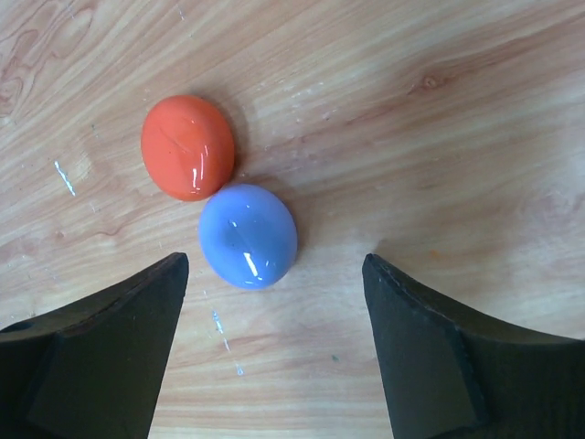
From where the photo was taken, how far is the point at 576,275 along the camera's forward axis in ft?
0.396

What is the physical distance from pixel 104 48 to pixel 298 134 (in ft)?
0.407

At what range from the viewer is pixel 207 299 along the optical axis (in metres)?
0.205

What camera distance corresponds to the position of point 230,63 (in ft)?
0.522

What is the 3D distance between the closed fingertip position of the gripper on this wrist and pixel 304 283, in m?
0.029

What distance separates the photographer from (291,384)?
19.3cm

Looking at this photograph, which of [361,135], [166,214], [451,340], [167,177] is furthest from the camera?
[166,214]

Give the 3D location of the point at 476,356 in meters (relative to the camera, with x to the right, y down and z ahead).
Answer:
(0.033, 0.025, 0.063)

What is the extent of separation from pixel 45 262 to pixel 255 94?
0.233m

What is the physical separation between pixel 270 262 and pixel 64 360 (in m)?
0.090

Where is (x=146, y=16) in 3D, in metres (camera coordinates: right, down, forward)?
(-0.070, -0.098, 0.173)

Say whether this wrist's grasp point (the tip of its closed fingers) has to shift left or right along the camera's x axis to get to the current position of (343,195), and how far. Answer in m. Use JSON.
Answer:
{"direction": "right", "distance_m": 0.029}

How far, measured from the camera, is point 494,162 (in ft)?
0.403

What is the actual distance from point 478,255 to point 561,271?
0.026 meters

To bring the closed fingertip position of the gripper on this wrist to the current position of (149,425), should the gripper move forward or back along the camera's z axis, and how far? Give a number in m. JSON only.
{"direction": "back", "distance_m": 0.037}

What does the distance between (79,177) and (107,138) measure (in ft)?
0.139

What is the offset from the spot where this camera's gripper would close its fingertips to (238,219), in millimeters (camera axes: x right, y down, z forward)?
(-16, -18, 3)

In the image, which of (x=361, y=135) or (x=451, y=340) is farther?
(x=361, y=135)

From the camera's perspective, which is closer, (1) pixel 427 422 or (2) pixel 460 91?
(1) pixel 427 422

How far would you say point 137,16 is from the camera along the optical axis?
17.5 centimetres

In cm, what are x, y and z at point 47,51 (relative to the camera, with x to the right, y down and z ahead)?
(-14.6, -10.0, 21.2)

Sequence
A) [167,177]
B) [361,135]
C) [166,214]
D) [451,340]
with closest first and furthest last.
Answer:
[451,340] → [361,135] → [167,177] → [166,214]

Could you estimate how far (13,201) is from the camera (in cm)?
27.5

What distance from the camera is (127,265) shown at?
0.231 m

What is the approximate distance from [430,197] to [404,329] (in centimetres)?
5.7

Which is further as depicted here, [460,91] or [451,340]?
[460,91]

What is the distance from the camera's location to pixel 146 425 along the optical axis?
4.33 inches
